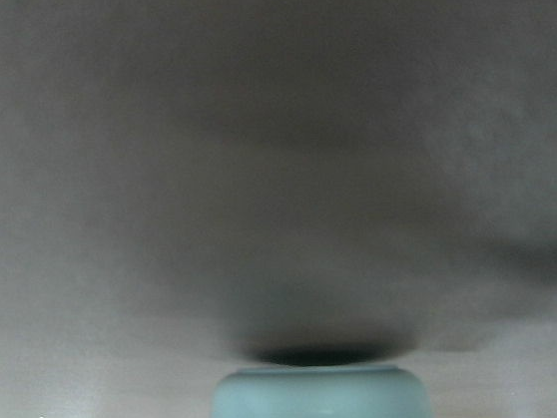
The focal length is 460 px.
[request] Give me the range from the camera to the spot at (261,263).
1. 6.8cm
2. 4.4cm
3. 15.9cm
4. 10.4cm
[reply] 1
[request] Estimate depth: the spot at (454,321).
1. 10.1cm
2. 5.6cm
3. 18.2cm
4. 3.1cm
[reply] 1
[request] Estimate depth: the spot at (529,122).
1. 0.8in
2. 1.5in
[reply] 2
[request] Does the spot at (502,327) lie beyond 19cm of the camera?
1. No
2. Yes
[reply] 1
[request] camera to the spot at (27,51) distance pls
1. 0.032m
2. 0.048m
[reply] 1
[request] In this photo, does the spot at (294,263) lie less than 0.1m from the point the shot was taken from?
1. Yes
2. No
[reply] 1
